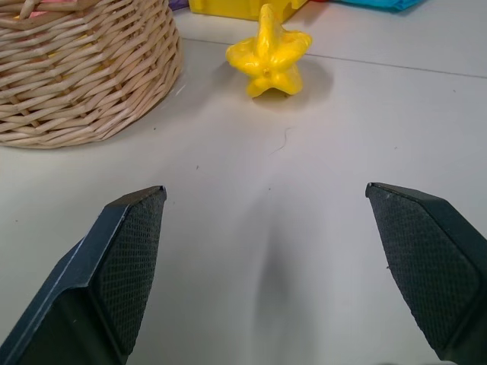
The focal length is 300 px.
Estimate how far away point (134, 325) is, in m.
0.07
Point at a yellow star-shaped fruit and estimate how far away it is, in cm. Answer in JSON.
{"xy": [268, 56], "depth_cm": 21.3}
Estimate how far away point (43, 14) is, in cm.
16.7
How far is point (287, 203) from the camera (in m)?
0.18
